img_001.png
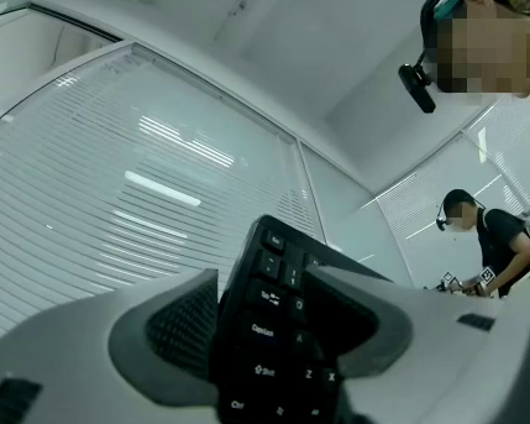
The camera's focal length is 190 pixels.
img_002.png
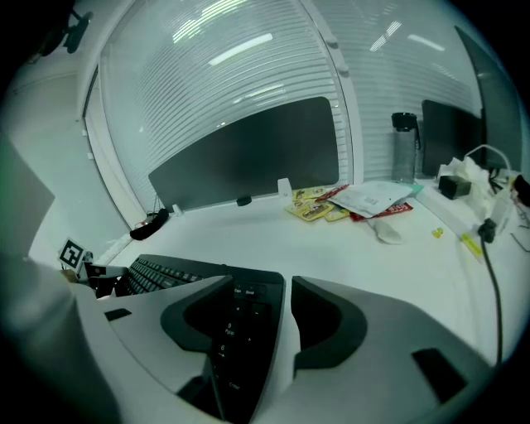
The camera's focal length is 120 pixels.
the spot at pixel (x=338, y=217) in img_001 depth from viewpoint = 1.05 m.
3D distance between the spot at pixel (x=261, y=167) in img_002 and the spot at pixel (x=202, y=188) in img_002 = 0.25 m.
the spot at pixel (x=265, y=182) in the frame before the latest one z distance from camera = 0.81 m.
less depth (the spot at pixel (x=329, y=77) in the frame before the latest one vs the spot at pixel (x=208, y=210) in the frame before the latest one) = The spot at pixel (x=208, y=210) in the frame before the latest one.
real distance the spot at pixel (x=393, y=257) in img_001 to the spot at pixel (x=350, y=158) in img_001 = 1.15 m.
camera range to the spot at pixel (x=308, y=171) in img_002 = 0.33 m.
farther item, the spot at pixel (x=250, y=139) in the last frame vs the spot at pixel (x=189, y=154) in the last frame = The spot at pixel (x=189, y=154) in the last frame.
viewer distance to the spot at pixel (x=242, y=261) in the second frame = 0.21 m.
